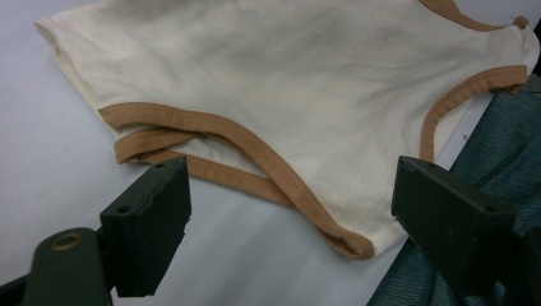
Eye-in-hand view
> What depth would a depth sensor at the camera report for point x=266, y=171?
(A) 13.7cm
(B) 7.8cm
A
> Which is farther out, point x=116, y=54 or point x=29, y=214?
(A) point x=29, y=214
(B) point x=116, y=54
B
> If you measured straight from point x=29, y=214 to point x=299, y=242 with a ruler, what would you get?
(A) 24.1cm
(B) 12.3cm
B
> Determine whether point x=255, y=255 is positioned farther from the camera than point x=74, y=133.
(A) Yes
(B) No
B
